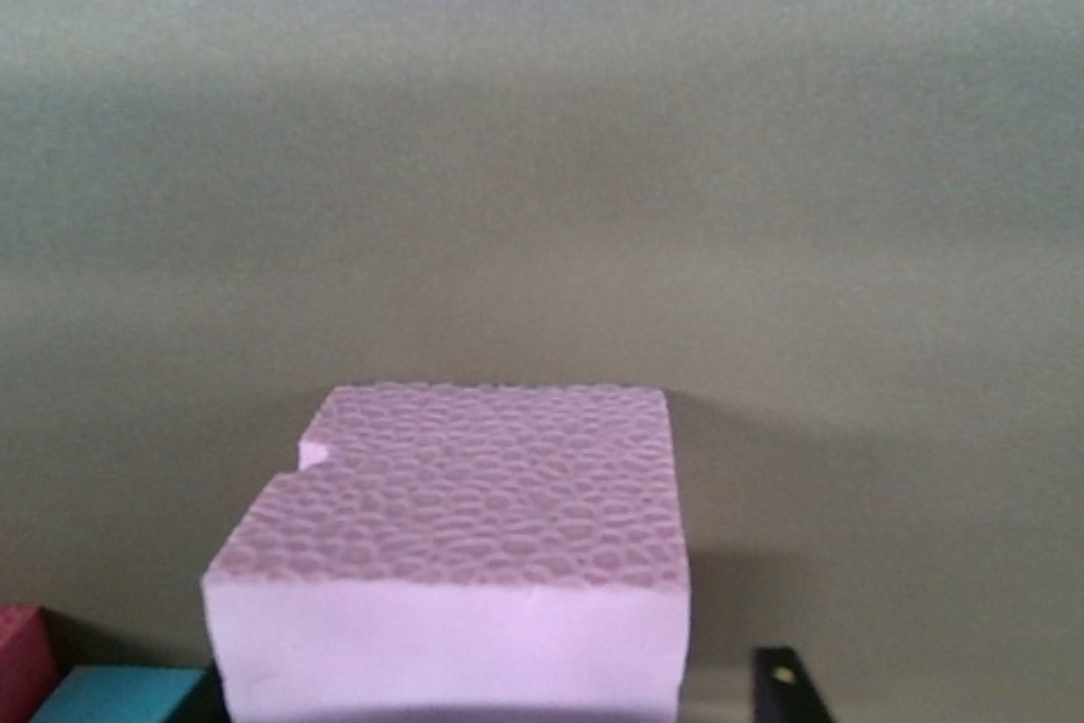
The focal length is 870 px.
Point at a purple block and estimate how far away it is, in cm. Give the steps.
Position in the image: (454, 573)
Endpoints: (209, 634), (687, 634)
Span in pixels = 687 - 209 = 478 px
Actual span ≈ 5.9 cm
Distance = focal length * actual span / span in pixels = 870 * 5.9 / 478 = 10.7 cm
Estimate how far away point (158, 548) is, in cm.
17.5
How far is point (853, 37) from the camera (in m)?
0.134
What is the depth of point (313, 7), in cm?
13.6
